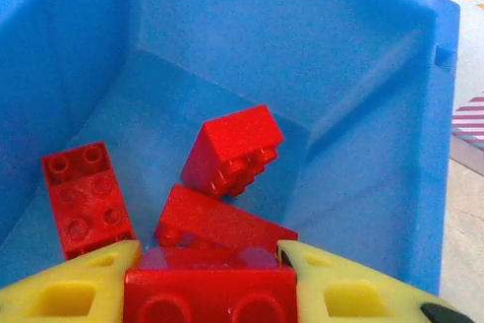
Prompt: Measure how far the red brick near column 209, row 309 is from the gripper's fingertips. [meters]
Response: Approximately 0.024 meters.

